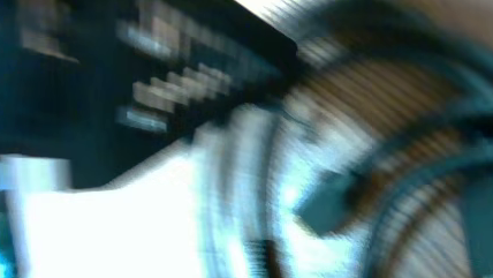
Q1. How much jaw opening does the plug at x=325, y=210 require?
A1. About 0.6 inches, judging by the image.

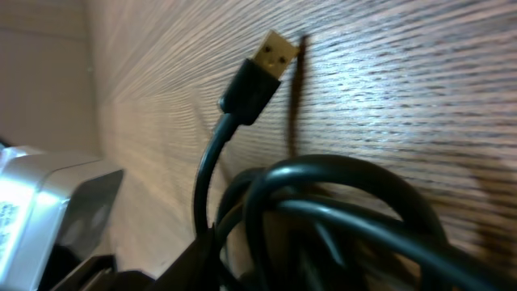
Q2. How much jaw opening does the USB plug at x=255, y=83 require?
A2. About 0.5 inches, judging by the image.

